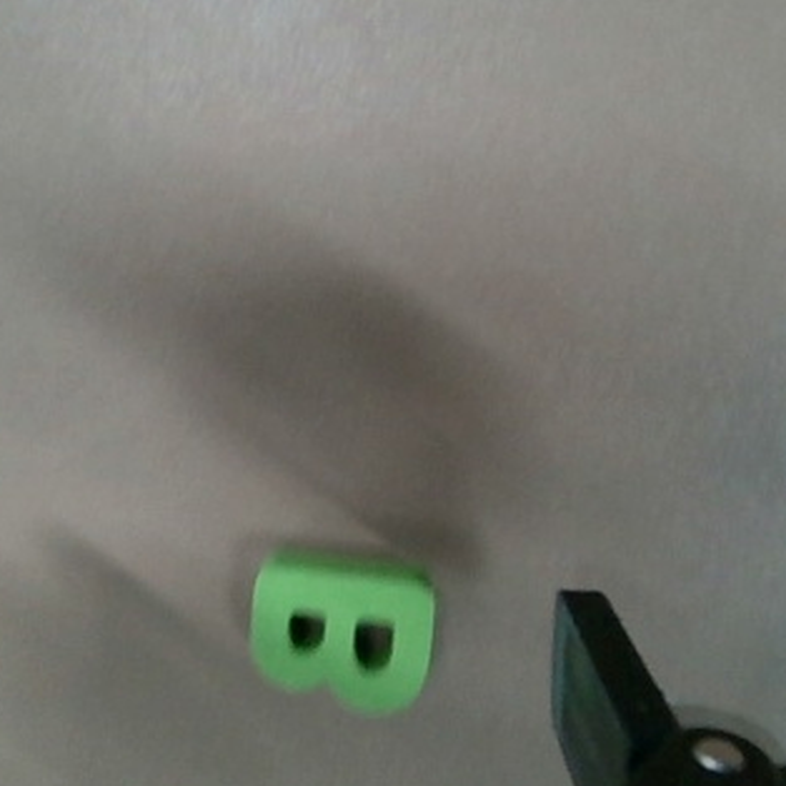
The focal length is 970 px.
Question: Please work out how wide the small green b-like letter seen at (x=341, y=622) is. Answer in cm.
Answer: Maybe 3.1 cm.

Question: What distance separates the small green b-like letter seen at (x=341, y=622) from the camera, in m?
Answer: Around 0.165 m.

